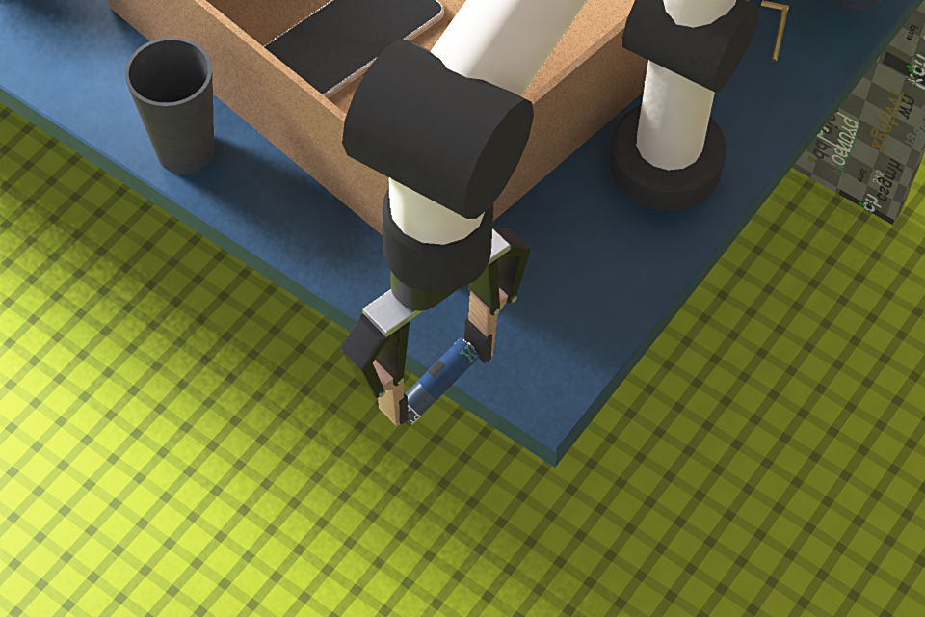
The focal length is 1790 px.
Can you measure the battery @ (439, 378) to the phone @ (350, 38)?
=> 0.47 m.
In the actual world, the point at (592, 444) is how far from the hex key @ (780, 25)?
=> 0.63 m.
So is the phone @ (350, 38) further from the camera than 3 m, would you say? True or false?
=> False.
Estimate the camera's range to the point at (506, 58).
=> 0.96 m.
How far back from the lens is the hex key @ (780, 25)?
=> 1.58 m.
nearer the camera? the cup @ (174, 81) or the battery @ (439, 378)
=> The battery.
